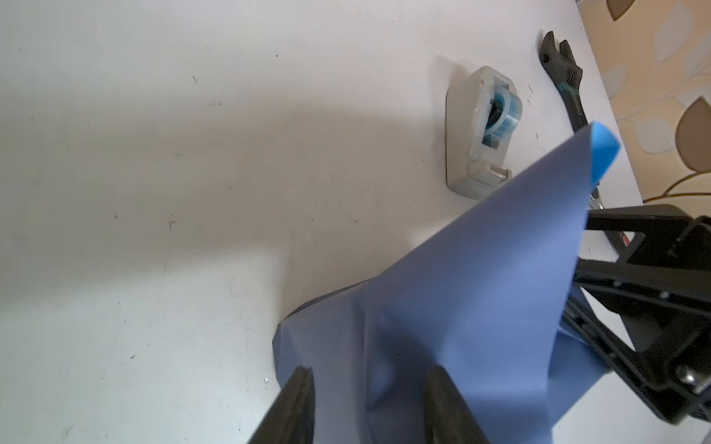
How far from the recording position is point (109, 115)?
204 mm

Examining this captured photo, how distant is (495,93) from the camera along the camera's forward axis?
29.7cm

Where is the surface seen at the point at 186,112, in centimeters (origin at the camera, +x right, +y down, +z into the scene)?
(-11.7, -7.2, 22.4)

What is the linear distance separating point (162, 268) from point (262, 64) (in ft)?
0.530

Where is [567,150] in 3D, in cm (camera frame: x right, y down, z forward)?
(6.1, -1.9, 8.6)

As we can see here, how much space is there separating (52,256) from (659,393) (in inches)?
12.24

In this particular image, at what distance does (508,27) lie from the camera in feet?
1.383

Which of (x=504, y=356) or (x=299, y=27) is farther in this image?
(x=299, y=27)

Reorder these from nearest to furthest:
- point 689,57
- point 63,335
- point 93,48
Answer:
point 63,335 < point 93,48 < point 689,57

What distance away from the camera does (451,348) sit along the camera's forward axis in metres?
0.092

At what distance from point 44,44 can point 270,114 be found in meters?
0.134

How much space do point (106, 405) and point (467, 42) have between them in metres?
0.452

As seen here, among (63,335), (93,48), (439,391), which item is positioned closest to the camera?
(439,391)

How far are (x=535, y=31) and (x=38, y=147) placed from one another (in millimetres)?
579

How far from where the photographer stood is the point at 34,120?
0.619ft

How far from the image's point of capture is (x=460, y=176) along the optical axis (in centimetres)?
30.1

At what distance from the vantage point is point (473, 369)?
93 millimetres

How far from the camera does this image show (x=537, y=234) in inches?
3.28

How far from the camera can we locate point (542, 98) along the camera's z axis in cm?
42.6

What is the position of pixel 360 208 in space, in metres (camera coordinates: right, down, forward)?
(0.005, -0.011, 0.268)

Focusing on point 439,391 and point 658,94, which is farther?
point 658,94

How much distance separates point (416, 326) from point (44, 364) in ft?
0.648

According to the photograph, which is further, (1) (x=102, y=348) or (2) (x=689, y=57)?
(2) (x=689, y=57)
